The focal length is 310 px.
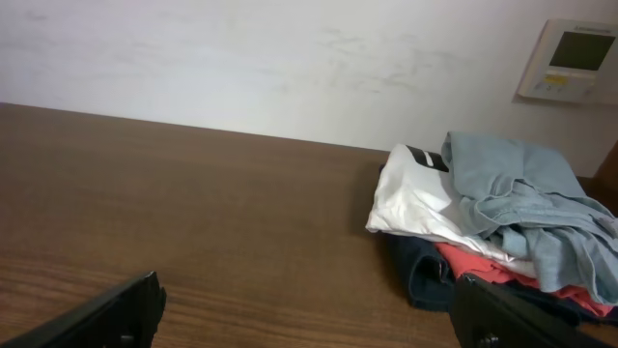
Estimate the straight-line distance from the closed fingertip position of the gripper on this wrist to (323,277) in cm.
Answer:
24.0

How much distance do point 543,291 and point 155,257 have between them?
1.213 feet

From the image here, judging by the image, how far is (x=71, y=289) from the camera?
0.920 ft

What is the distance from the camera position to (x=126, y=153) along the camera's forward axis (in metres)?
0.508

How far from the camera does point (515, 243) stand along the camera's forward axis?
0.926 ft

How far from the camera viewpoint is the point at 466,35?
0.517 metres

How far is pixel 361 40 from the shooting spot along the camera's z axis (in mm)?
534

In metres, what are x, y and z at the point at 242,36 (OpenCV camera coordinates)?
(-0.111, -0.239, 0.546)

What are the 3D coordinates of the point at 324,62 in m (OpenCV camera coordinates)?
(0.033, -0.197, 0.557)

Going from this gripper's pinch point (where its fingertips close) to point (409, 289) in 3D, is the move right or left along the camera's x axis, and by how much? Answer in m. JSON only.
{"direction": "right", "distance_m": 0.097}

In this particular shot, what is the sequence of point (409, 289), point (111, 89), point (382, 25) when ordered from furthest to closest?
point (111, 89) → point (382, 25) → point (409, 289)

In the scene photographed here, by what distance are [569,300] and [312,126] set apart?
1.491 ft

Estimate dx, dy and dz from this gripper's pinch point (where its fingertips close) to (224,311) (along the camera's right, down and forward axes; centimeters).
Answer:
(-7.2, 8.8, 18.2)

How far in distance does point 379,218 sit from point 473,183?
10.9cm

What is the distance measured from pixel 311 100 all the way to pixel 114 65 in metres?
0.380

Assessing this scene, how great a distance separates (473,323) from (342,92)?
20.97 inches

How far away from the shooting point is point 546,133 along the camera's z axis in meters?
0.587

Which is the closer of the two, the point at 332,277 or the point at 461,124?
the point at 332,277

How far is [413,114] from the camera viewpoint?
1.934 feet

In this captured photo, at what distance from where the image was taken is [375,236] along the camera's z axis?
390 millimetres

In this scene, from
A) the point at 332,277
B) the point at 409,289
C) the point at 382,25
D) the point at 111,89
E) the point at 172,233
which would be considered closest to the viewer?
the point at 409,289

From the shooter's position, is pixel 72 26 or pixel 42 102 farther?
pixel 42 102

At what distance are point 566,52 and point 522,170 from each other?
30.4cm

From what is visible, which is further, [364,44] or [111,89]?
[111,89]

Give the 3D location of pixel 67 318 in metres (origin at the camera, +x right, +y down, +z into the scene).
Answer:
(-0.049, 0.030, 0.064)

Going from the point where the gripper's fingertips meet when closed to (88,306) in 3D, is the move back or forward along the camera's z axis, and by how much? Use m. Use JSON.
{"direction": "back", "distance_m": 0.027}

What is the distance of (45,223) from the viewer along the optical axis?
1.146 feet
